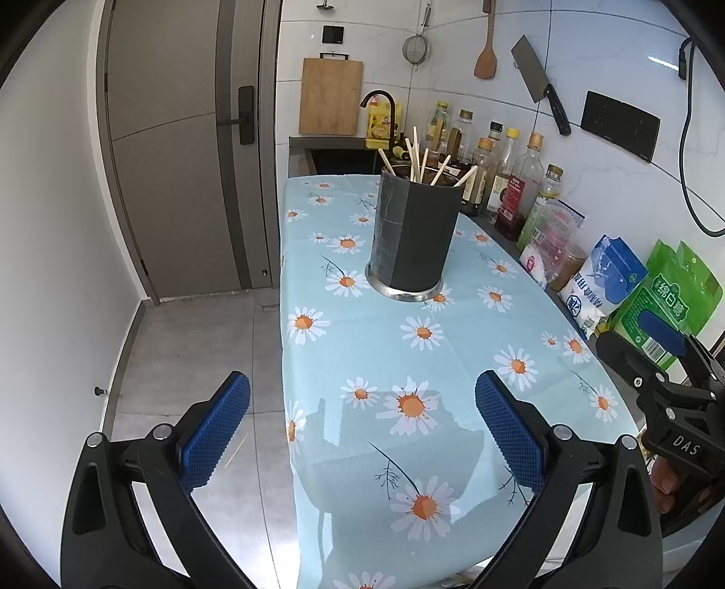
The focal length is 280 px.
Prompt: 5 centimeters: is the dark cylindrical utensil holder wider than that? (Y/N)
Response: Y.

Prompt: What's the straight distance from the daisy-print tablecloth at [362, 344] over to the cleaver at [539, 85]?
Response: About 66.3 centimeters.

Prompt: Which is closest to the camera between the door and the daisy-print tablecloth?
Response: The daisy-print tablecloth.

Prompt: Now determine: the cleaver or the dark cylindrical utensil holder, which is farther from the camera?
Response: The cleaver.

